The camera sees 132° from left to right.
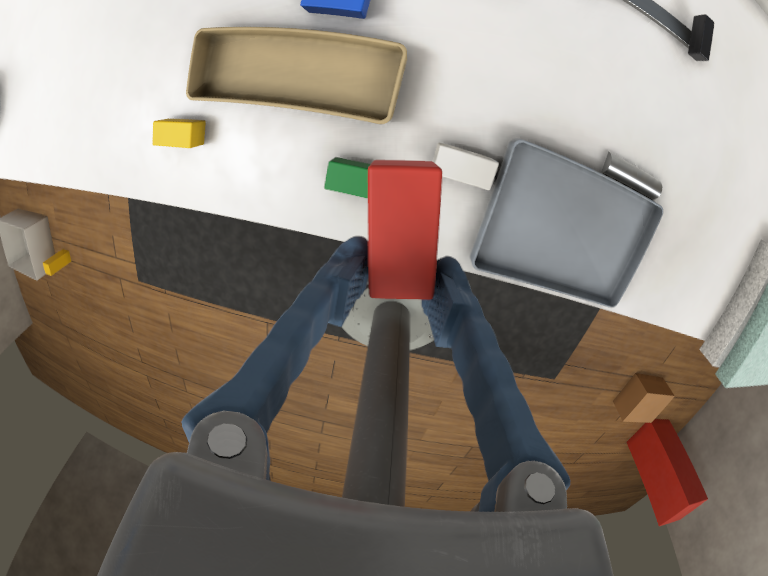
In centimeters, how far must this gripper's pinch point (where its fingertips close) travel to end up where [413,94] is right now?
21.8

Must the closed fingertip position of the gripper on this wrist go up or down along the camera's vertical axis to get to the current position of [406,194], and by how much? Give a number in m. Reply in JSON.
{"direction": "up", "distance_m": 0.030}

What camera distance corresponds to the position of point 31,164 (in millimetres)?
329

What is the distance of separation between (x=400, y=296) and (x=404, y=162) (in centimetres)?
6.0

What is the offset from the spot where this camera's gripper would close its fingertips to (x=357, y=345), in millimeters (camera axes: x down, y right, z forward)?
(289, -137, 1438)

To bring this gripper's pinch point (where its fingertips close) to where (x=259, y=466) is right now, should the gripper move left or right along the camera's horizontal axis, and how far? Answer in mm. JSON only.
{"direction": "left", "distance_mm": 34}

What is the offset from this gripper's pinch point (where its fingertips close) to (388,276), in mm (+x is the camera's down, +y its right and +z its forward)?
(2, -6, -30)

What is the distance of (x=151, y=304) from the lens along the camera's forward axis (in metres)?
1.61

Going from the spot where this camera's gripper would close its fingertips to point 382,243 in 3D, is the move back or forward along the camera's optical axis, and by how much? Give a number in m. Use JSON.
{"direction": "back", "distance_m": 0.037}

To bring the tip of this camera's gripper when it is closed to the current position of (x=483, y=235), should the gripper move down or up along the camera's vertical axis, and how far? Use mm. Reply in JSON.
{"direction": "up", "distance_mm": 48}

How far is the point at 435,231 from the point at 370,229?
2.7cm

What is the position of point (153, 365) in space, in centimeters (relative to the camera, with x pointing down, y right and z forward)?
(53.7, -159.8, 188.9)

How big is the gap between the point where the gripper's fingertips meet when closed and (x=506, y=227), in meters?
0.23

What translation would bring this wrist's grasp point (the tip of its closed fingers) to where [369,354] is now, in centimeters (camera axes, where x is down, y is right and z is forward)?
(22.4, -5.5, 89.7)

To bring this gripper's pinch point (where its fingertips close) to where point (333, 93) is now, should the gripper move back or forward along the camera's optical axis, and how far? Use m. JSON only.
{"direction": "forward", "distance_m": 0.115}

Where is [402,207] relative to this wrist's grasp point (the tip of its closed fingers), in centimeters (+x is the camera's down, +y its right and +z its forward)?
(-2.5, 0.0, -4.4)

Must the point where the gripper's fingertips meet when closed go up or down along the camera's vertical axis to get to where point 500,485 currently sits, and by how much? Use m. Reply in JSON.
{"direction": "down", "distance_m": 0.059}

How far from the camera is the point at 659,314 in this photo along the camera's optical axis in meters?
0.39

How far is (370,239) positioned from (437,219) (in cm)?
2.9

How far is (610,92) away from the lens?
260 millimetres
